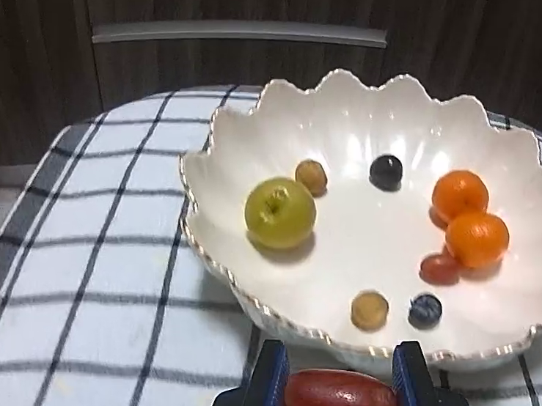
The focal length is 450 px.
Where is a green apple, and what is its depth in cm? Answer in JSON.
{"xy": [279, 214], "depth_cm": 28.8}
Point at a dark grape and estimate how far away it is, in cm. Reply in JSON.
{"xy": [386, 171], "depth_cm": 36.5}
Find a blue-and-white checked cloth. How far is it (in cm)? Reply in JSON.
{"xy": [89, 297], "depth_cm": 27.0}
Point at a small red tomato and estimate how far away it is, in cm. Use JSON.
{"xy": [438, 268], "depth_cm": 30.4}
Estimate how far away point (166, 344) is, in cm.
25.8
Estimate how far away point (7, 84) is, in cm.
76.4
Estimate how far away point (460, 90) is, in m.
0.906
